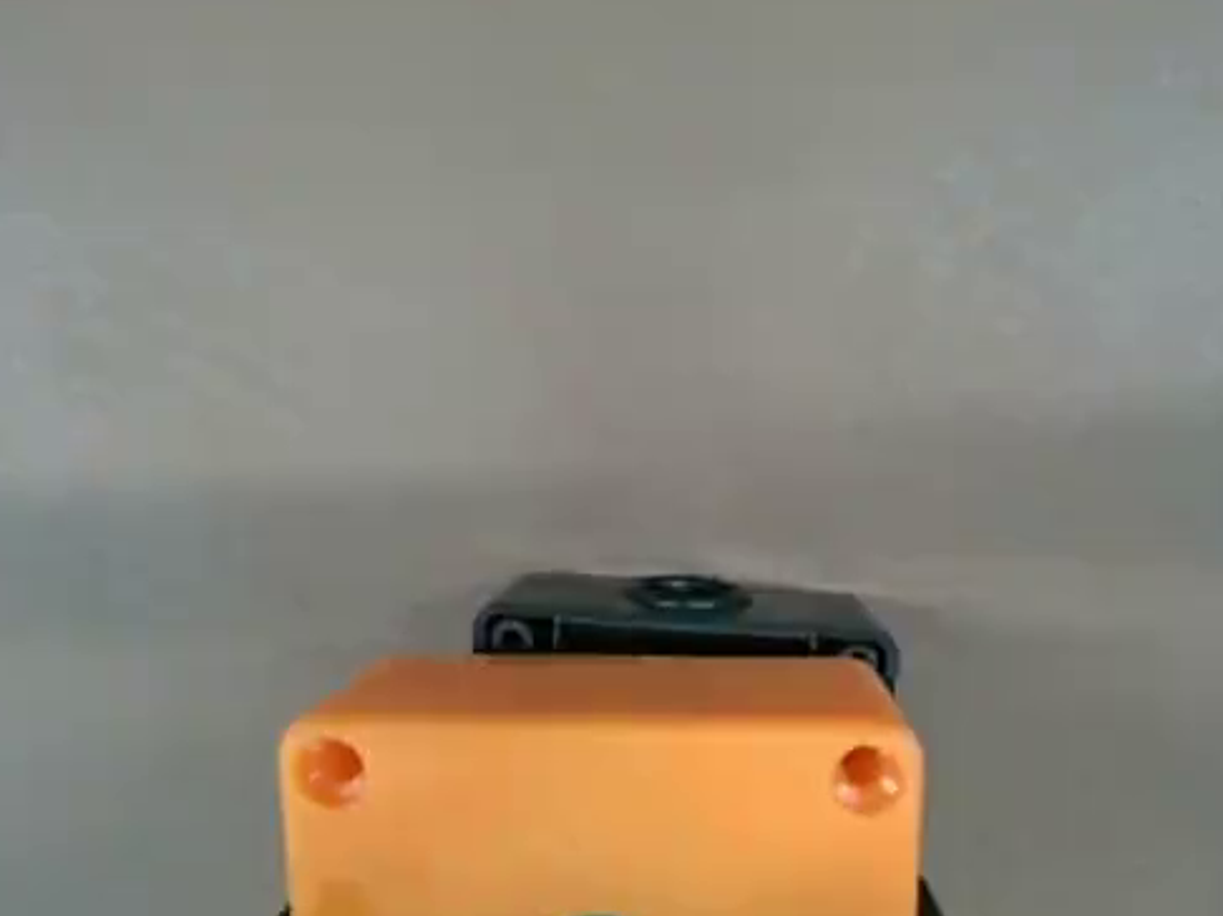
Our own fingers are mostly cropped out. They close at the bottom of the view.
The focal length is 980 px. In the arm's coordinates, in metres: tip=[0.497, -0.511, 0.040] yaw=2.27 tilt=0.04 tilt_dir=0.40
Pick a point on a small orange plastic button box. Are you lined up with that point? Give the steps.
Small orange plastic button box: pixel (602, 912)
Where the gripper would land: (624, 899)
Gap right in the picture: about 0.001 m
Gap up in the picture: about 0.019 m
Picture right, in the arm's axes = (cos(yaw), sin(yaw)) = (cos(2.27), sin(2.27)) = (-0.644, 0.765)
Picture up, in the arm's axes = (-sin(yaw), cos(yaw)) = (-0.765, -0.644)
Move = gap right * picture right + gap up * picture up = 0.001 * (-0.644, 0.765) + 0.019 * (-0.765, -0.644) = (-0.015, -0.011) m
New position = tip + move = (0.497, -0.511) + (-0.015, -0.011) = (0.482, -0.522) m
Distance to move = sqrt((-0.015)^2 + (-0.011)^2) = 0.019 m
Lined up (within 0.02 m)? 0.019 < 0.02, so yes
